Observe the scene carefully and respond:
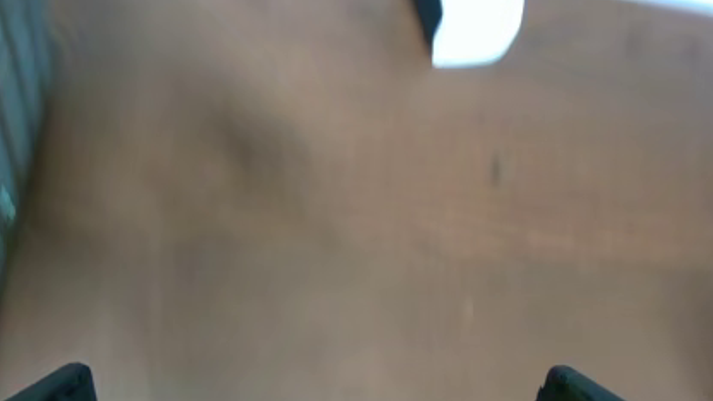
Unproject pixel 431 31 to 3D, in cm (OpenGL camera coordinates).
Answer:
(7.2, 16.6, -55.3)

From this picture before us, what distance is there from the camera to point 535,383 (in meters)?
0.467

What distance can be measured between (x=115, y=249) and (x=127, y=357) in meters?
0.080

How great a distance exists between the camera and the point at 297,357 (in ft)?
1.363

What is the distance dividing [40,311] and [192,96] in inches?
8.25

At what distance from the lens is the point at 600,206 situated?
55.7cm

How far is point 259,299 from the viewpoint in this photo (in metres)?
0.423

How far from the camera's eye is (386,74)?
0.541 m

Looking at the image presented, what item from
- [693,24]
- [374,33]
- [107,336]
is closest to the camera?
[107,336]

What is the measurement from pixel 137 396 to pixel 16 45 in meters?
0.239

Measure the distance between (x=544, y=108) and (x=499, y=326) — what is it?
0.778ft

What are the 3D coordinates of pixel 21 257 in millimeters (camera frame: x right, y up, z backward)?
(-241, -41, -381)

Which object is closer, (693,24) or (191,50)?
(191,50)

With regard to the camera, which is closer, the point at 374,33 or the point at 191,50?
the point at 191,50

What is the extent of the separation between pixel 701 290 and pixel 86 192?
0.561m

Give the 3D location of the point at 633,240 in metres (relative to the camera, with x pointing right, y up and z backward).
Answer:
(0.264, -0.039, -0.553)

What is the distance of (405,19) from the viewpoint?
1.886 feet

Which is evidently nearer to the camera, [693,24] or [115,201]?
[115,201]

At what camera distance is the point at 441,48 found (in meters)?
0.553

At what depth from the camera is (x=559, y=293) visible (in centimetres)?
50.6

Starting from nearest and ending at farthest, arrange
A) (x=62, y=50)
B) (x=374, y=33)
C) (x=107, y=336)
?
(x=107, y=336) → (x=62, y=50) → (x=374, y=33)

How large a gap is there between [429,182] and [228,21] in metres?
0.238

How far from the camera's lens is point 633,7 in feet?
2.253
